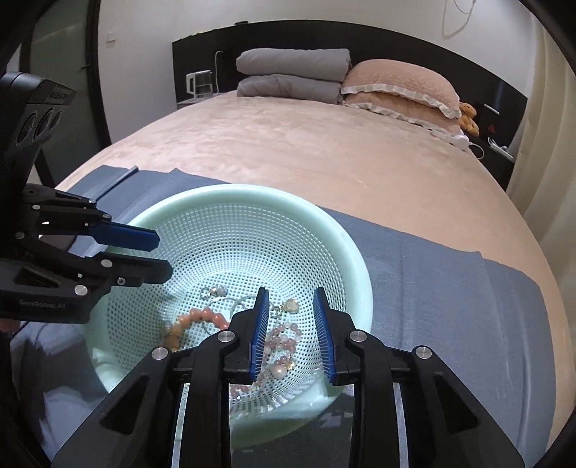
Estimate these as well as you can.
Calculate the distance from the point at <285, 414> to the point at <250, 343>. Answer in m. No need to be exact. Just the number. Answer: 0.05
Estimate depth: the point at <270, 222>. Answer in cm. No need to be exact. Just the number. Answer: 20
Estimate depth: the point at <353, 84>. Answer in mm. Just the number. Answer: 903
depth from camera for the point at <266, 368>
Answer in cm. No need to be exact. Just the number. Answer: 15
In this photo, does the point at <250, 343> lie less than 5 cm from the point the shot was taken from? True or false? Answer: False.
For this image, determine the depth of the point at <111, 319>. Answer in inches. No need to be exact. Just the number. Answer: 5
